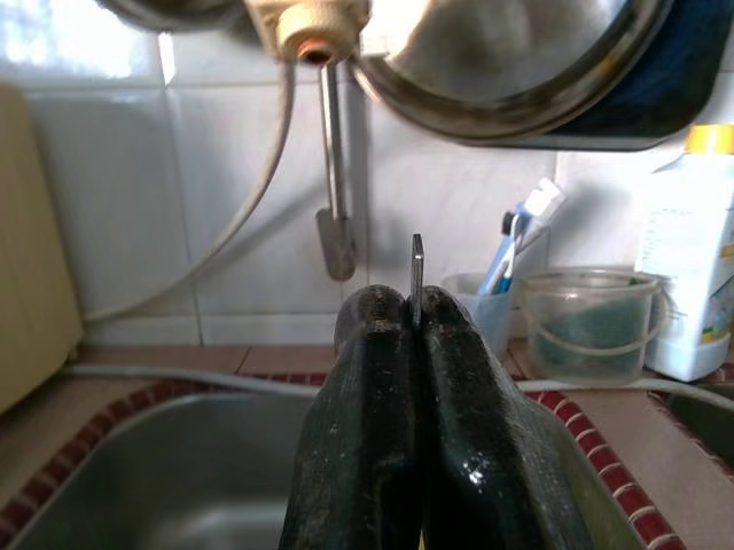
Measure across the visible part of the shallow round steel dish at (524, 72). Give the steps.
Real span ≈ 22.4 cm
Edge pixels: (356, 72), (625, 72)
Span in the image = 625 − 356 = 269 px
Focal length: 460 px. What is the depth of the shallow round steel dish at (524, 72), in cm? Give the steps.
Distance from the camera = focal length × real span ÷ span in the image = 460 × 22.4 ÷ 269 = 38.3 cm
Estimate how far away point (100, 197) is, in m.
0.455
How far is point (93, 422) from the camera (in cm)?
37.9
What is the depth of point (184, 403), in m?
0.422
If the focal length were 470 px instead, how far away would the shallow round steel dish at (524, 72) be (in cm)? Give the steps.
Distance from the camera = focal length × real span ÷ span in the image = 470 × 22.4 ÷ 269 = 39.1 cm
